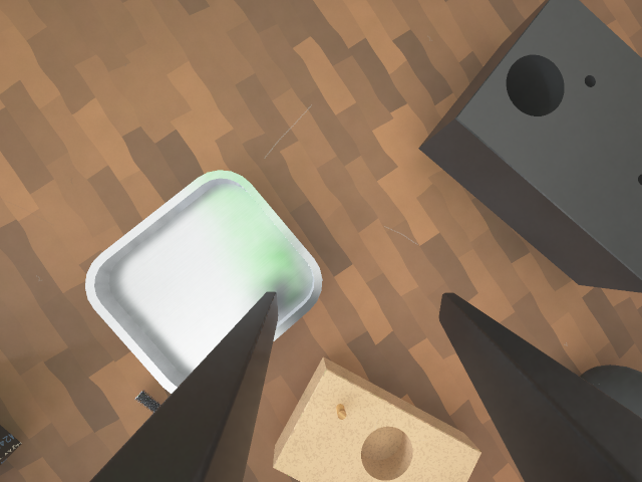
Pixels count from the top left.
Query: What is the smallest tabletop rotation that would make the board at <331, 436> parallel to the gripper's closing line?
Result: 29°
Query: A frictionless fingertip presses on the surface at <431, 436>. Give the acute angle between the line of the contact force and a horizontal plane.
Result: 90°
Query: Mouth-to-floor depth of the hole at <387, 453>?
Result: 15 mm
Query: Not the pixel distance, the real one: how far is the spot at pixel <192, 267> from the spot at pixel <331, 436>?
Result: 116 mm
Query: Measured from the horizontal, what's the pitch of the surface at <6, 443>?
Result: 90°
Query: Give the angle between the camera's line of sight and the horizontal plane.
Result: 85°
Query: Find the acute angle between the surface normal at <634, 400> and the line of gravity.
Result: 50°
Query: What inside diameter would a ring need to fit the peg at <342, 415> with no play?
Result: 4 mm
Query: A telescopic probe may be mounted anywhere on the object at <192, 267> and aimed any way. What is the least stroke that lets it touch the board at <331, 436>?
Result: 29 mm
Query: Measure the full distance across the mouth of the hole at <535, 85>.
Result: 30 mm
